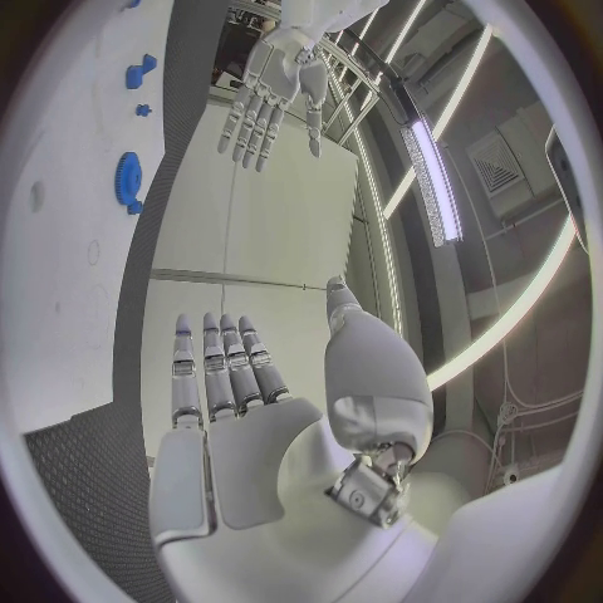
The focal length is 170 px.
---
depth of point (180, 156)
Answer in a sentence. The depth is 0.34 metres.
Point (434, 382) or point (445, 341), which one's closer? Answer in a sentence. Point (434, 382) is nearer.
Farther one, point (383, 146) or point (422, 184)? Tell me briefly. Point (383, 146), by depth.
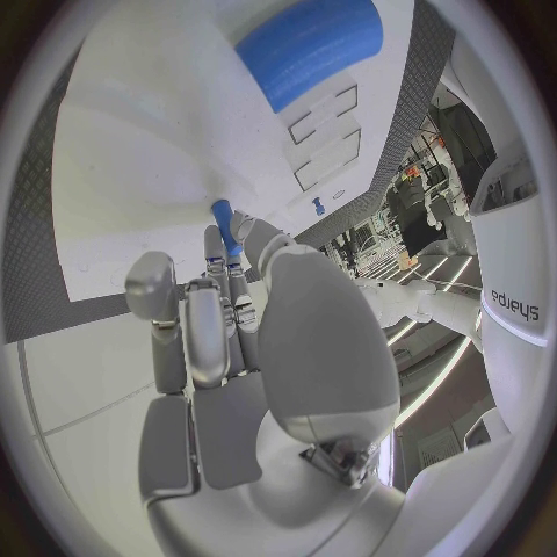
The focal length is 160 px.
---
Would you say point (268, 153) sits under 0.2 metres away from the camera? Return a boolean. True
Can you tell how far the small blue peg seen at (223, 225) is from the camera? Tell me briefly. 0.13 metres, roughly.
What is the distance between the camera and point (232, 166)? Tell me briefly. About 0.11 metres from the camera.
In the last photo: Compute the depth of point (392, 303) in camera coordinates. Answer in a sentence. The camera is 0.35 metres from point (392, 303).
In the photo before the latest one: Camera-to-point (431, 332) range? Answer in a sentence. The depth is 1.62 metres.
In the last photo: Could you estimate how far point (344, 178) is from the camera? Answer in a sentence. It's roughly 0.20 metres from the lens.
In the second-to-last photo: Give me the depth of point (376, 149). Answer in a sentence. The camera is 1.70 metres from point (376, 149).
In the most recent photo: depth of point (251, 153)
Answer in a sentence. The depth is 0.11 metres.
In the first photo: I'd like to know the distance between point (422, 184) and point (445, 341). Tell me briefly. ~1.77 metres
